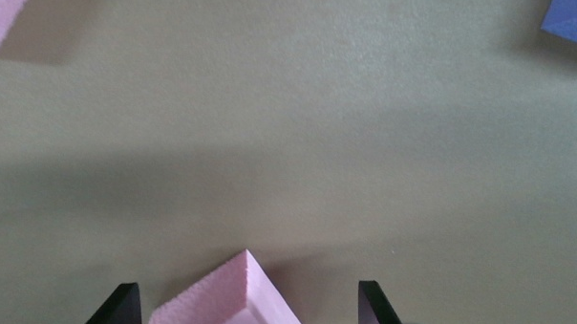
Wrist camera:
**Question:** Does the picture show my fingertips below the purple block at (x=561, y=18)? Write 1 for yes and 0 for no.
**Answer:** 1.

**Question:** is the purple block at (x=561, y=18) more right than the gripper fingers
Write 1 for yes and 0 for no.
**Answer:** 1

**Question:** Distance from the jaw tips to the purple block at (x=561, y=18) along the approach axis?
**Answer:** About 0.030 metres, forward only.

